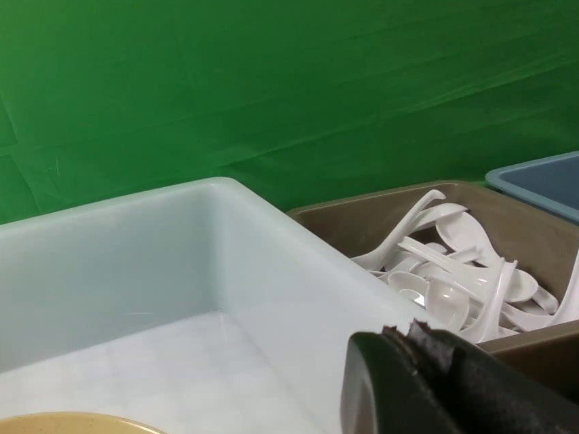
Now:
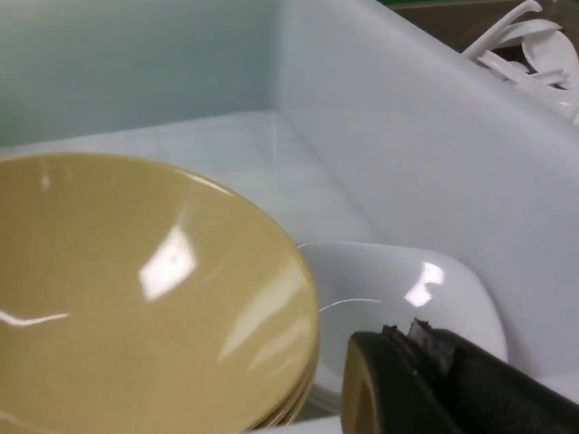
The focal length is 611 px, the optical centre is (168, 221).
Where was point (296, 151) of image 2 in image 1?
[246, 355]
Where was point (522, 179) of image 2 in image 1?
hidden
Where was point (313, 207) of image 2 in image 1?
[267, 419]
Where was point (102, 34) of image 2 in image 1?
[51, 267]
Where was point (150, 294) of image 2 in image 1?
out of view
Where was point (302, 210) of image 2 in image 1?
[257, 423]
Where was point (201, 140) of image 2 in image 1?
[155, 352]
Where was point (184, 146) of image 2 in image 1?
[139, 361]
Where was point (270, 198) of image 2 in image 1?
[225, 412]
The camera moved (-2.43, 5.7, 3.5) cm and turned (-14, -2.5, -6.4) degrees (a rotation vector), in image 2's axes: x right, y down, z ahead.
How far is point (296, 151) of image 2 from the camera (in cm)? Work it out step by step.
In image 1: (246, 355)
Lens distortion: small
Without the rotation = (246, 355) rotated by (14, 2.5, 6.4) degrees = (264, 213)
Disparity in y = 213 - 151 = 62 px
Pixels from centre = 213 - 221 = -8 px
Depth = (focal length * move down - pixels from centre * move ahead) / disparity = (611 * 5.7 - (-8) * 3.5) / 62 = (3482.7 - (-28)) / 62 = 3510.7 / 62 = 56.6 cm
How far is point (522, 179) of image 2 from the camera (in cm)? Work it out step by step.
In image 1: hidden, so can't triangulate
Estimated depth: about 32.6 cm
